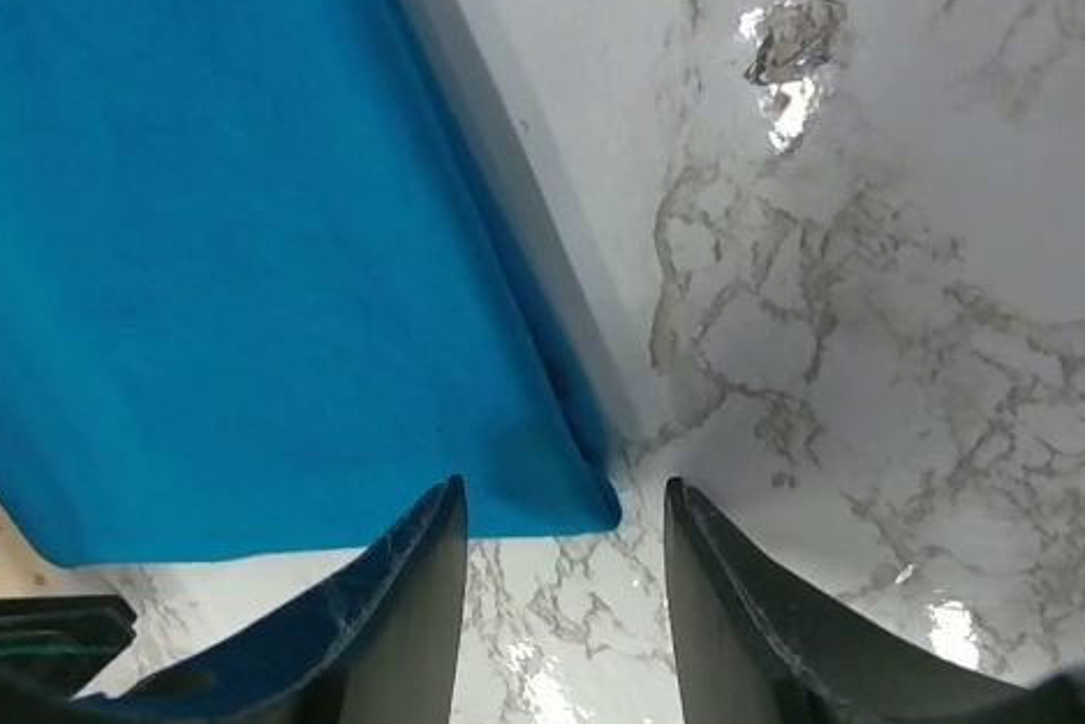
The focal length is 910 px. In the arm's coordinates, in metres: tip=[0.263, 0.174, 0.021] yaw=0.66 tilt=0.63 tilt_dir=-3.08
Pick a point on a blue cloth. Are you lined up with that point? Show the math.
Blue cloth: pixel (176, 248)
Where the gripper would land if it went straight down: (577, 492)
Offset right in the picture ≈ -0.086 m
Offset up in the picture ≈ 0.028 m
Picture right, in the arm's axes = (cos(yaw), sin(yaw)) = (cos(0.66), sin(0.66)) = (0.790, 0.613)
Picture up, in the arm's axes = (-sin(yaw), cos(yaw)) = (-0.613, 0.790)
Move = offset right · picture right + offset up · picture up = -0.086 · (0.790, 0.613) + 0.028 · (-0.613, 0.790) = (-0.085, -0.031) m
Goal = tip + move = (0.263, 0.174) + (-0.085, -0.031) = (0.178, 0.143) m
Length of the move = √((-0.085)² + (-0.031)²) = 0.090 m
Lined up (within 0.02 m)? 0.090 ≥ 0.02, so no
